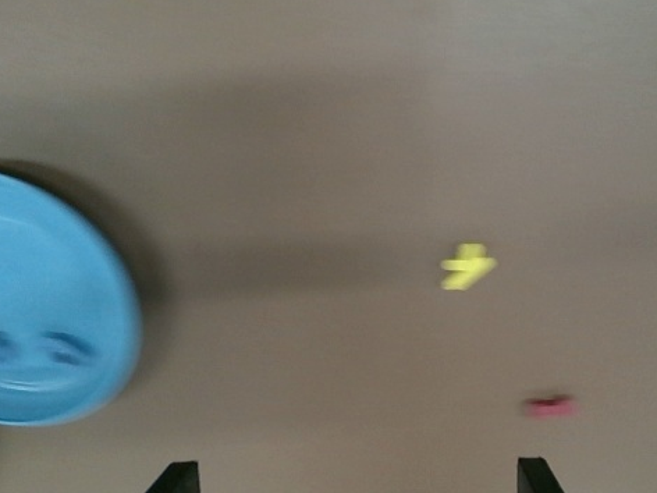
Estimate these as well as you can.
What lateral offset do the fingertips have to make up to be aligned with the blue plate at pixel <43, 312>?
24.7 centimeters to the left
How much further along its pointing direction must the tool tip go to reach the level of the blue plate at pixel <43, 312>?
23.7 centimeters
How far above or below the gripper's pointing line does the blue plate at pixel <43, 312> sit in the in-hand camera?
0.3 centimeters up
